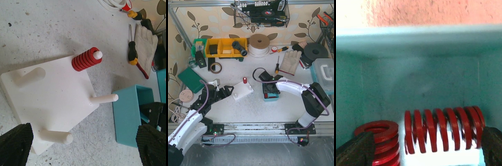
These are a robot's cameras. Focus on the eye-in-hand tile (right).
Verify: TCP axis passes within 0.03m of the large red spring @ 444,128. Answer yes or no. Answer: Yes
